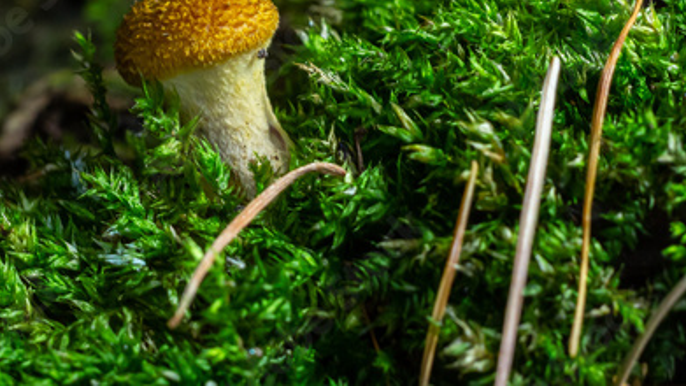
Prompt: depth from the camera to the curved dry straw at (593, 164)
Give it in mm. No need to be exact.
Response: about 120 mm

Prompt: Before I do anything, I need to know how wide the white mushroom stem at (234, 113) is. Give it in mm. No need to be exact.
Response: about 10 mm

